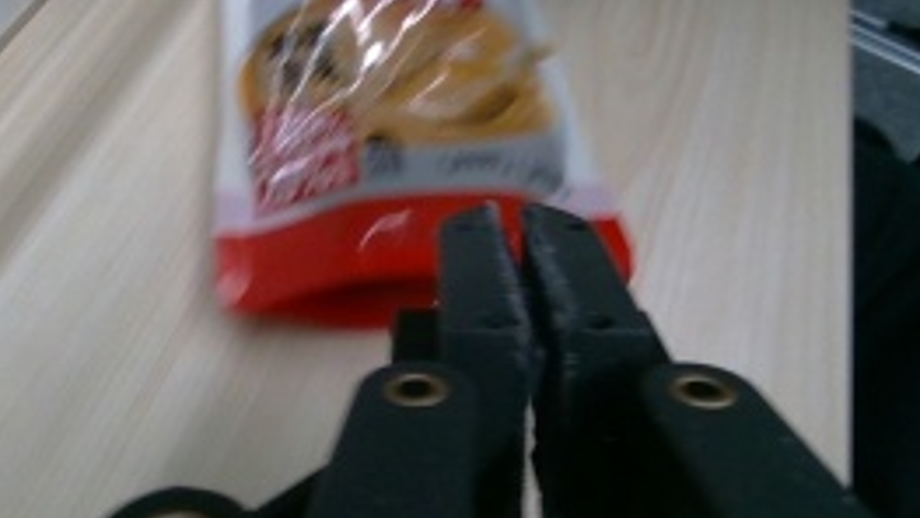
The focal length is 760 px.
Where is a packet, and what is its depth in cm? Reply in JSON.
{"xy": [400, 120], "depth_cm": 17.3}
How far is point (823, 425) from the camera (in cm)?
17.7
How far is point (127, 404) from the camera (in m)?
0.15
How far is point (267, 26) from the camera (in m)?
0.19
